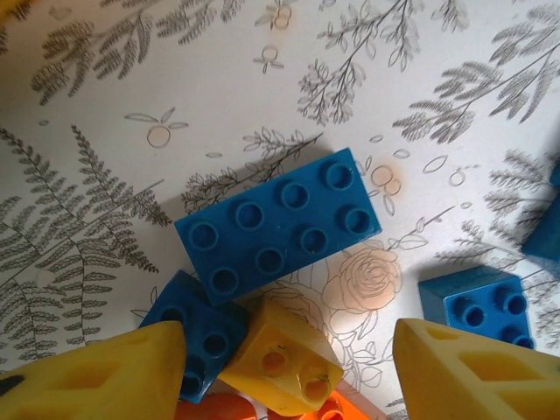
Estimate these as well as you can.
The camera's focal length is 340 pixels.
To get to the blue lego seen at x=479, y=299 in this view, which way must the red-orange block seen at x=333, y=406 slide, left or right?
Right.
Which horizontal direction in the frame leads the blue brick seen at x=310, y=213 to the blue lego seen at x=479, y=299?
Right.
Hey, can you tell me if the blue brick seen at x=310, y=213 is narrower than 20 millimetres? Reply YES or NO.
NO.
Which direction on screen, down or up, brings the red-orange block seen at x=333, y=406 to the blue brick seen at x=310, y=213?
Up.
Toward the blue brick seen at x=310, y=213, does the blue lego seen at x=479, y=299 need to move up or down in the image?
Up.
